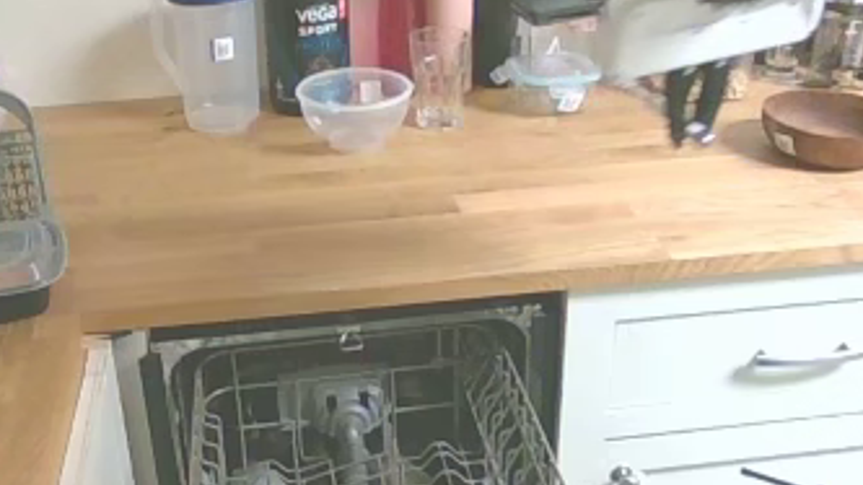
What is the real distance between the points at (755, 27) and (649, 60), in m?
0.10
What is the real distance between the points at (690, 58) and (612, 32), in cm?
8.2
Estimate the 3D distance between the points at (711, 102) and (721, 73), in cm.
3.0
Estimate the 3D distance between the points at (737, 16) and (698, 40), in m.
0.04
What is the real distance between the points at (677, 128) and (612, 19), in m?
0.15
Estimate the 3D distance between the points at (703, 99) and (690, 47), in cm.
7.3
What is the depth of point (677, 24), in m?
0.86
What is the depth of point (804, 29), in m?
0.89
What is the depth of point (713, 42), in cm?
87.6
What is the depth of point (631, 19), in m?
0.84
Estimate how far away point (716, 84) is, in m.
0.91
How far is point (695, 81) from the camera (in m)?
0.91
